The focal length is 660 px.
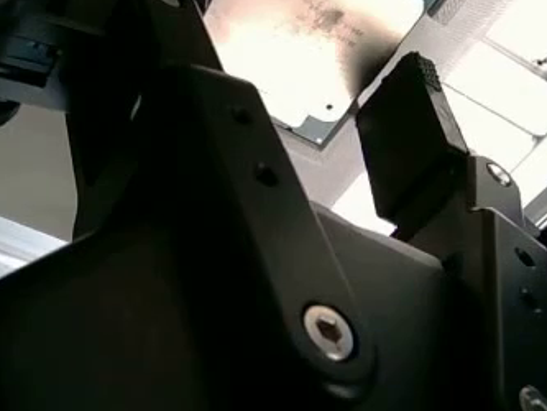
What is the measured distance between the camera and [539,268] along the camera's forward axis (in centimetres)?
10.4

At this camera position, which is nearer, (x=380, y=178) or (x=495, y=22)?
(x=380, y=178)

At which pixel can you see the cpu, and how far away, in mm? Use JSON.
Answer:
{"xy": [330, 17], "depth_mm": 140}

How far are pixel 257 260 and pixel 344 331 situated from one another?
0.040 ft

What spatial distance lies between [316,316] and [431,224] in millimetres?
58

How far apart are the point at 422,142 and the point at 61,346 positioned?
0.093m

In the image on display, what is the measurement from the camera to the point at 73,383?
2.42 inches

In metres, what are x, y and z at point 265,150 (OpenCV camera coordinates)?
(-0.001, -0.008, 0.090)

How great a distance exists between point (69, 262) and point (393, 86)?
9.7cm

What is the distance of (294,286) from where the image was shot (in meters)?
0.072

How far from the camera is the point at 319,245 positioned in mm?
80

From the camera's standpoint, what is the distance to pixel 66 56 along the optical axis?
10.9 cm

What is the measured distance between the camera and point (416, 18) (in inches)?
5.57

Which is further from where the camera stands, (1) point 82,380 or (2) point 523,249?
(2) point 523,249

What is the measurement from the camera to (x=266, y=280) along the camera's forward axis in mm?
71

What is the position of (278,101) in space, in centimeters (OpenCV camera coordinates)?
(0.1, -2.5, 15.4)

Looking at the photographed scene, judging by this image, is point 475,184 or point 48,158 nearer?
point 475,184

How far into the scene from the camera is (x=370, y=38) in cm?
14.4
